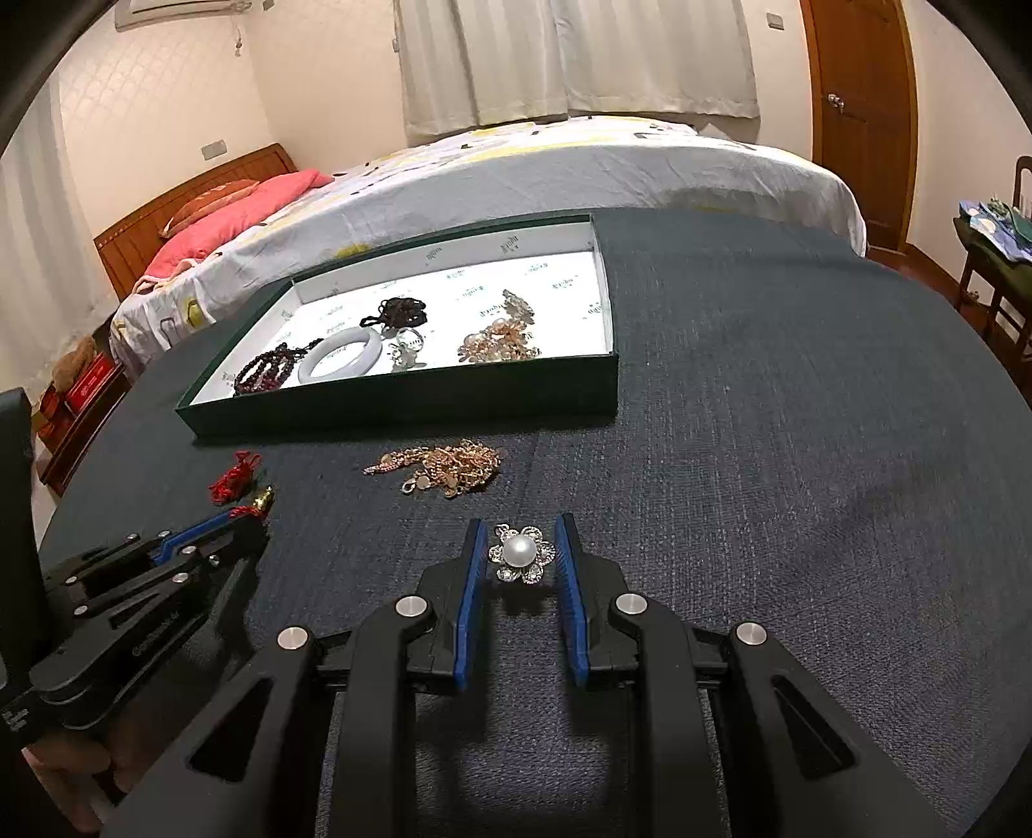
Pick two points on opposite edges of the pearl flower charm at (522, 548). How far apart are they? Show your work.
Real size ≈ 1.6 cm
Opposite edges: (519, 579), (525, 527)
Apparent size = √((525 - 519)² + (579 - 527)²) = 52 px
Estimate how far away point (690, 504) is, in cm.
14.3
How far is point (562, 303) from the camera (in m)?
0.26
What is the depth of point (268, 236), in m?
0.59
